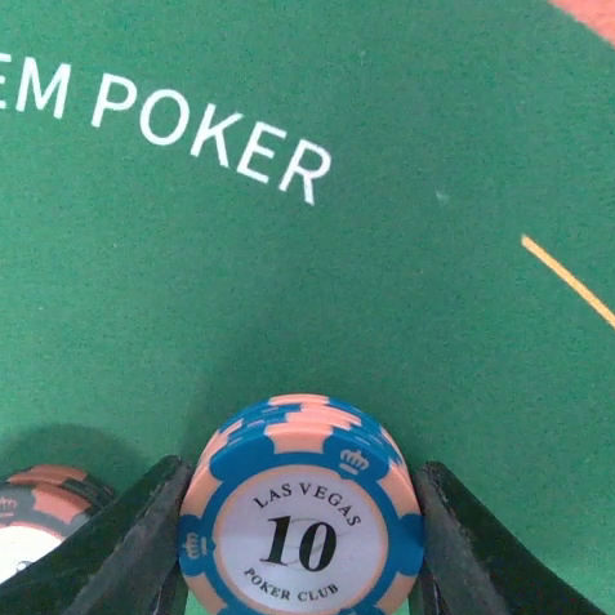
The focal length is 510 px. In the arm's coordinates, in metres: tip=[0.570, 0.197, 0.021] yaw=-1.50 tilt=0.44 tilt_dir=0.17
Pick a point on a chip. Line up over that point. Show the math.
Chip: pixel (3, 529)
Going straight down, the gripper lands at: (305, 487)
Gap right in the image ≈ -0.054 m
Gap up in the image ≈ -0.006 m
Image right, in the arm's axes = (cos(yaw), sin(yaw)) = (cos(-1.50), sin(-1.50)) = (0.071, -0.997)
Image up, in the arm's axes = (-sin(yaw), cos(yaw)) = (0.997, 0.071)
Move = gap right × image right + gap up × image up = -0.054 × (0.071, -0.997) + (-0.006) × (0.997, 0.071) = (-0.010, 0.053) m
Target = tip + move = (0.570, 0.197) + (-0.010, 0.053) = (0.560, 0.250) m
Length of the move = √((-0.010)² + 0.053²) = 0.054 m
Lined up already (within 0.02 m)? 0.054 ≥ 0.02, so no
